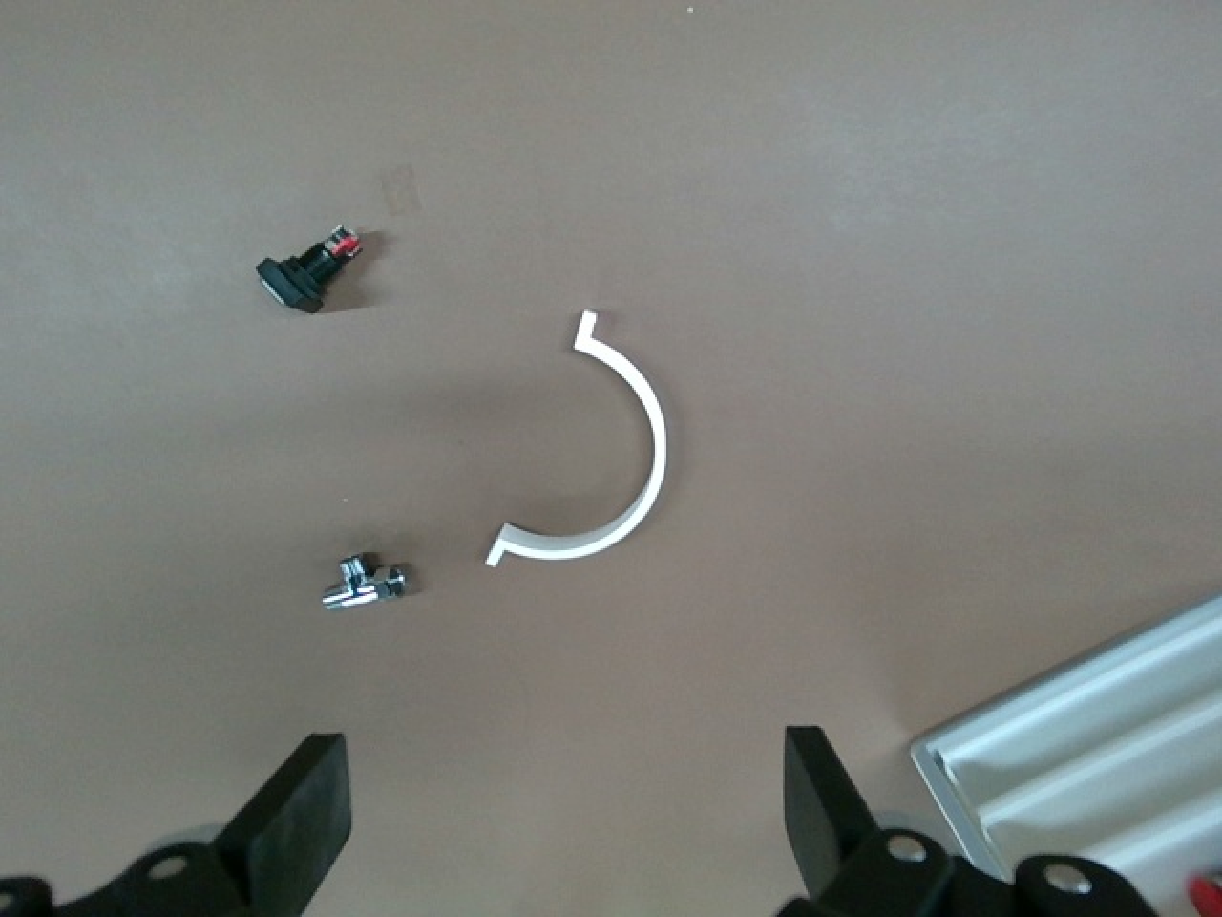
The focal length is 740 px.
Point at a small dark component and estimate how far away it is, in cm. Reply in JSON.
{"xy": [298, 277], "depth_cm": 46.6}
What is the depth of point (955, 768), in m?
0.54
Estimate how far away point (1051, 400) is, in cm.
50.4
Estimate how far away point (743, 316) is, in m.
0.50
